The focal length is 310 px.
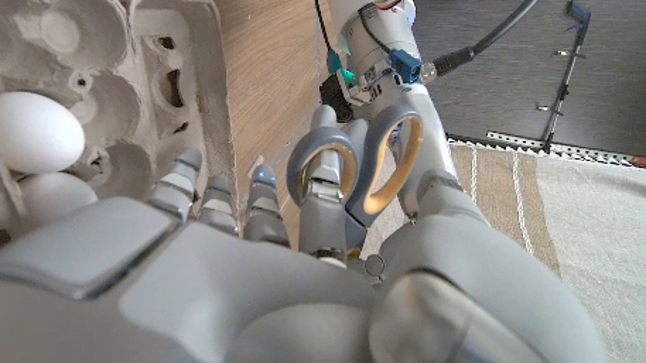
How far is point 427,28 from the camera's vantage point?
6.067 ft

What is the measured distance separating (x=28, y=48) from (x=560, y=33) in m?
2.16

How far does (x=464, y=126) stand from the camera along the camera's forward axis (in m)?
2.06

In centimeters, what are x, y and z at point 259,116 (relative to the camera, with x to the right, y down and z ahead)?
(-9.8, -9.4, 48.2)

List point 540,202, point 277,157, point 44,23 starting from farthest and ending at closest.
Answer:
point 540,202, point 277,157, point 44,23

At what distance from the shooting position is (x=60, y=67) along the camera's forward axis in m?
0.18

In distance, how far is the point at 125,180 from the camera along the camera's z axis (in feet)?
0.86

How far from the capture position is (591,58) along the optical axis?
1.65 meters

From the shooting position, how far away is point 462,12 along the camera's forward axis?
1.75 m

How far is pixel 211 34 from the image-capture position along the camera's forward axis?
1.049 feet

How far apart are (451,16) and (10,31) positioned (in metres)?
2.01

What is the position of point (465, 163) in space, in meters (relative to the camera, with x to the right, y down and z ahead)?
(0.424, -0.052, 0.925)

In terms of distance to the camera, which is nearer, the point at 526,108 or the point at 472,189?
the point at 472,189

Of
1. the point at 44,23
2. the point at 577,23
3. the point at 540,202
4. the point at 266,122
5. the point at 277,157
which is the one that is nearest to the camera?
the point at 44,23

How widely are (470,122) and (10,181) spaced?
7.273 feet

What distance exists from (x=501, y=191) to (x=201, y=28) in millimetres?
806

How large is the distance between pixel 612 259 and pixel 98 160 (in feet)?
2.94

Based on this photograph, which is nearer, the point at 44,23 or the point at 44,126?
the point at 44,126

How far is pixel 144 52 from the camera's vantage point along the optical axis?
270mm

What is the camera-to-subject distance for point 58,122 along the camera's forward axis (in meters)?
0.18

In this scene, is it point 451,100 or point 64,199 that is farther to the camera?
point 451,100

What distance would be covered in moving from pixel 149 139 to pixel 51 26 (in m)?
0.09

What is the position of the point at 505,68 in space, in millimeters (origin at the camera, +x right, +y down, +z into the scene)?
(1074, -617, 1812)
